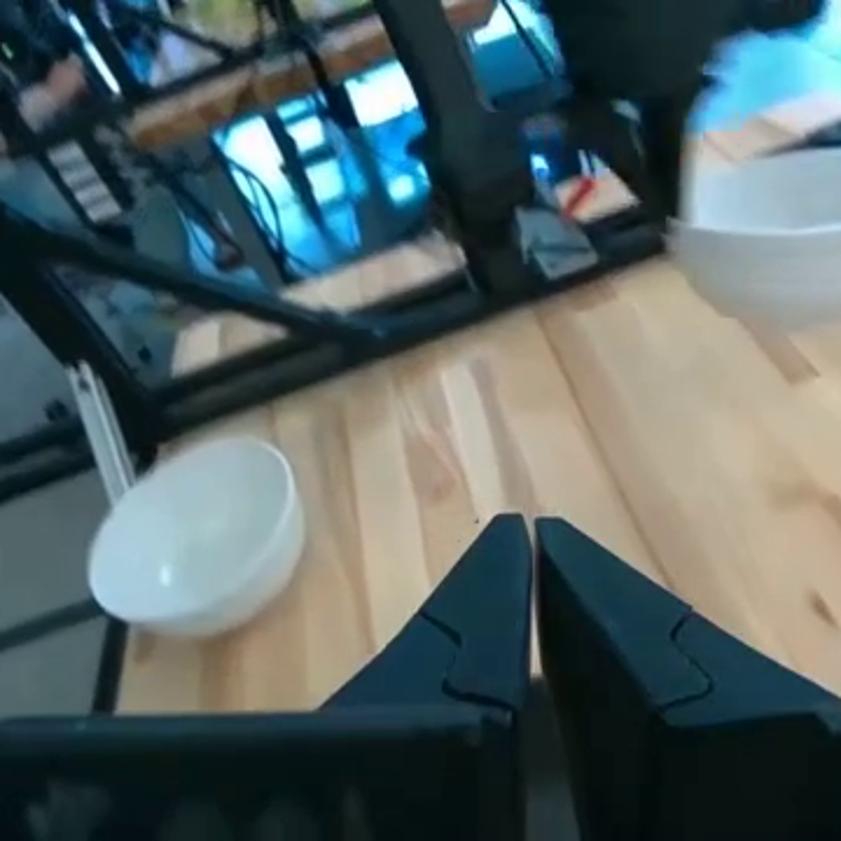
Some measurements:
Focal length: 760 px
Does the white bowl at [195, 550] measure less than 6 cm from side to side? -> No
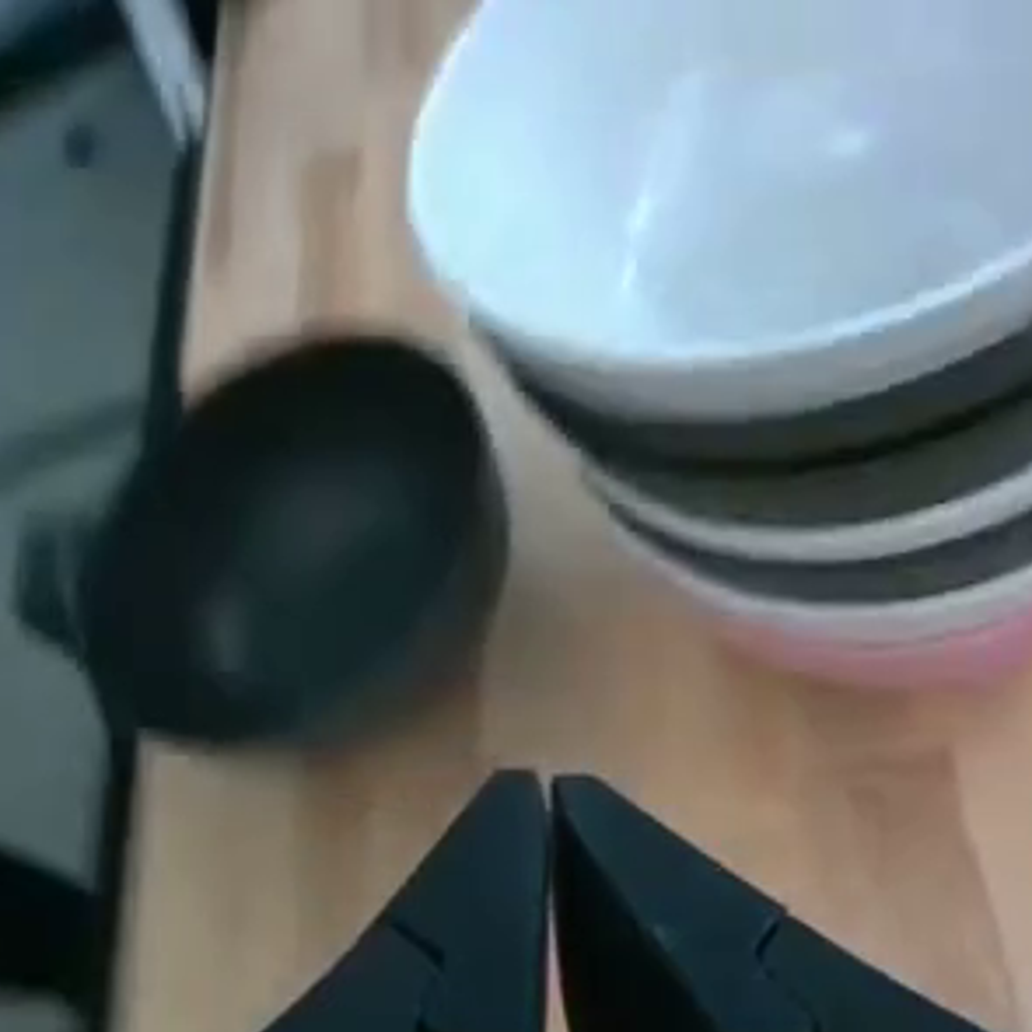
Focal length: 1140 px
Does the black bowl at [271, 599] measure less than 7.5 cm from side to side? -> No
